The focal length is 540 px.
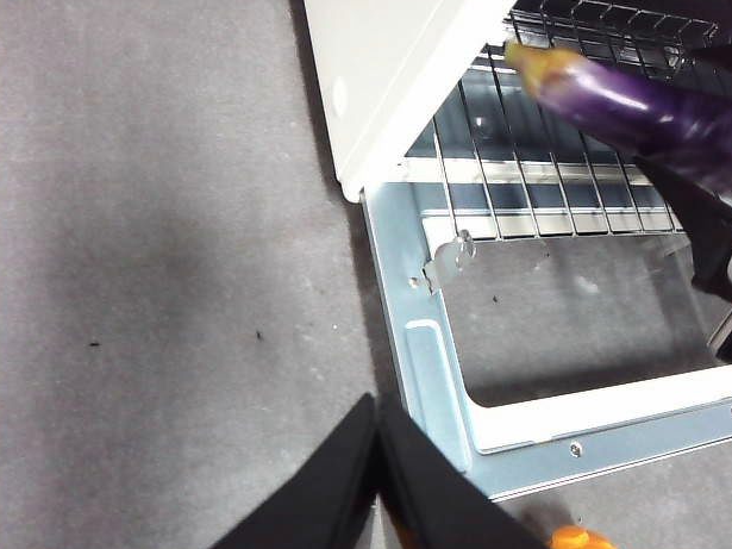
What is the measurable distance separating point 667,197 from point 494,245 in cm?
10.6

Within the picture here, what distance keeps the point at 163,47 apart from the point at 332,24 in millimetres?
110

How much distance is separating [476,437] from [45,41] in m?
0.311

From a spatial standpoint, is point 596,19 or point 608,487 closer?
point 608,487

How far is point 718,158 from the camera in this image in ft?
0.847

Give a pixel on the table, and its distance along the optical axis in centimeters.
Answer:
(166, 287), 27.4 centimeters

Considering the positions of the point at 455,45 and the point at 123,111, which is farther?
the point at 123,111

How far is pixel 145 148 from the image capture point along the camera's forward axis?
29.9cm

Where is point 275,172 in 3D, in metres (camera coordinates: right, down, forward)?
(-0.053, -0.060, 0.320)

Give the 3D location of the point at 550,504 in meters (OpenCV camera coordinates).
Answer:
(0.103, 0.128, 0.300)

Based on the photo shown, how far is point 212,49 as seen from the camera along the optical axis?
1.110 ft

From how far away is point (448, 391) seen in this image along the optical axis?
0.845 feet

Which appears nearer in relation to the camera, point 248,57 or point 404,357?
point 404,357

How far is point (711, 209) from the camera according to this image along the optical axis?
26.2 cm

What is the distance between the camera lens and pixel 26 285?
25.4cm

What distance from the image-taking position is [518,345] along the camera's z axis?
33.3 cm

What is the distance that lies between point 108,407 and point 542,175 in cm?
27.7

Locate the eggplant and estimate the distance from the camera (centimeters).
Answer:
(655,103), 25.9 centimeters

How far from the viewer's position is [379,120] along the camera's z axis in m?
0.242
